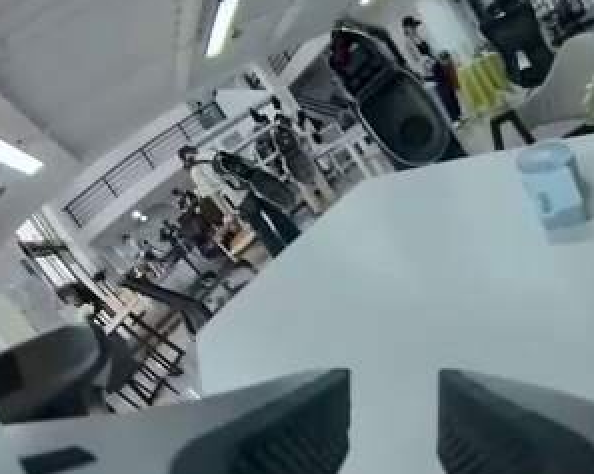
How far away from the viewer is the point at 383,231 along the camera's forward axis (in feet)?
1.65

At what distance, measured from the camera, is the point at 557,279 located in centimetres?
18.7

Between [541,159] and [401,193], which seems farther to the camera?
[401,193]

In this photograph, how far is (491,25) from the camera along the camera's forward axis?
1.84 meters

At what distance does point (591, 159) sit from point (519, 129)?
34.27 inches

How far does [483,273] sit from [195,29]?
4088 mm

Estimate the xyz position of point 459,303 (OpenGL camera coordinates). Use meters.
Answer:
(0.149, -0.065, -0.255)

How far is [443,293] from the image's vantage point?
0.28m

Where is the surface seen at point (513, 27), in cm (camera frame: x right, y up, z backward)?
(161.6, 173.5, -169.1)

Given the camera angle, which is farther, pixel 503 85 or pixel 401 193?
pixel 503 85

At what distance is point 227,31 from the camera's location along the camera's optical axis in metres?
3.26

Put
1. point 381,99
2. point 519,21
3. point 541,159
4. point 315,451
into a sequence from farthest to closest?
point 519,21, point 381,99, point 541,159, point 315,451

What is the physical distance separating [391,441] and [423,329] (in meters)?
0.11

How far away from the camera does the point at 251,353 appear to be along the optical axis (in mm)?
477

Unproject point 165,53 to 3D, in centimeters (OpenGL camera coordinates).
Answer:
(-170.7, 214.3, -340.7)

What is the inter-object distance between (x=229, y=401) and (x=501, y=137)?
1.23m

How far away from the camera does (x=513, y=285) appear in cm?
22.0

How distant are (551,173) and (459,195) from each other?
18.0 cm

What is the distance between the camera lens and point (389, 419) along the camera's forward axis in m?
0.22

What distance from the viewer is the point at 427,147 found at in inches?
47.00

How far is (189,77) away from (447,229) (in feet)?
16.83

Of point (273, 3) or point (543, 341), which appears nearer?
point (543, 341)

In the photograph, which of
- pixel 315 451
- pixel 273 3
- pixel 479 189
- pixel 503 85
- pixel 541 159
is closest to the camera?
pixel 315 451
